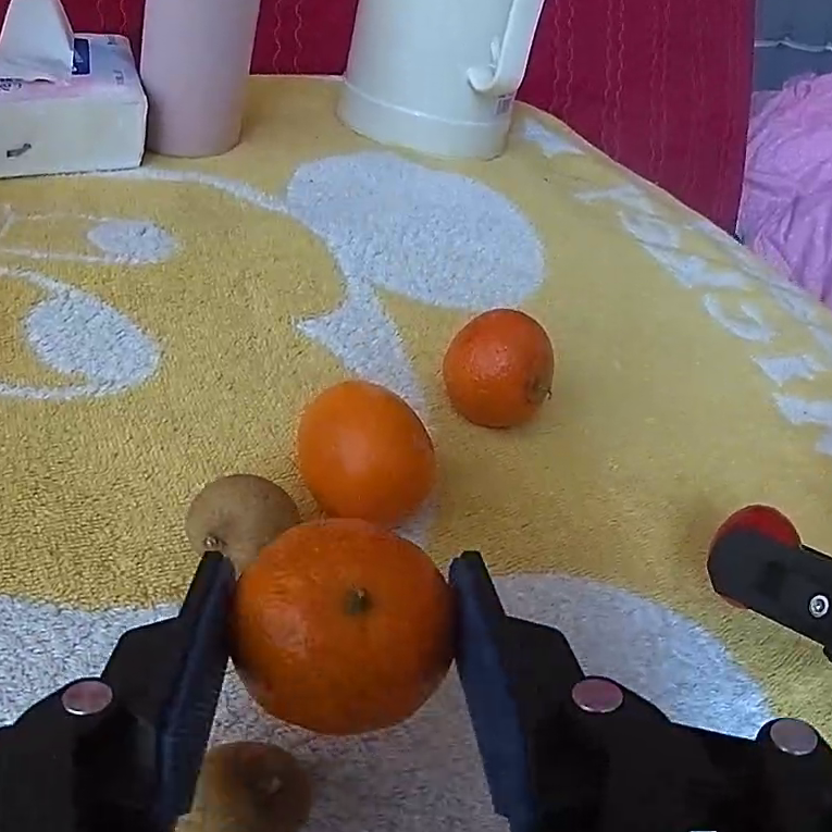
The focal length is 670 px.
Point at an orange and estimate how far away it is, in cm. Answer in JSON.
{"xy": [340, 606], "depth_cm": 9.9}
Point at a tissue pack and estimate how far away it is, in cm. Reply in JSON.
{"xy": [81, 120], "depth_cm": 31.5}
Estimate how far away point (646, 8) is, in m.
0.825
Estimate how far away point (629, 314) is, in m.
0.307
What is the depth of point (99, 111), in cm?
31.5
